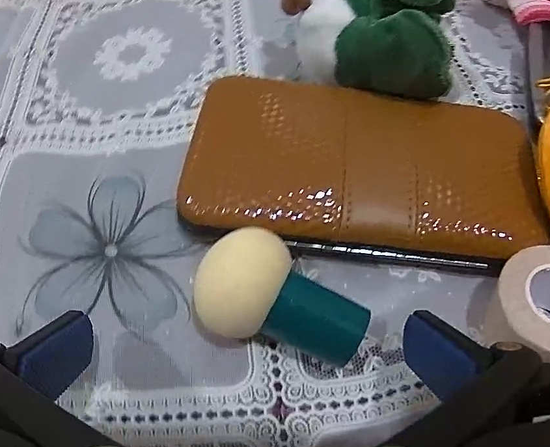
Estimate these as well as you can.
how far behind the sponge mushroom @ (269, 294), depth-wise, is the point at (343, 38)? Use a full sentence.

The additional distance from the camera to the point at (343, 38), beyond the sponge mushroom @ (269, 294), is 2 inches.

how far the point at (317, 345) from the sponge mushroom @ (269, 294)
Use a full sentence.

A straight line from the point at (317, 345) to the sponge mushroom @ (269, 294) would be 1 inch long.

What's the distance from my viewpoint to the point at (79, 237)? Use a full sentence.

The distance from the camera to the point at (79, 237) is 7 inches.

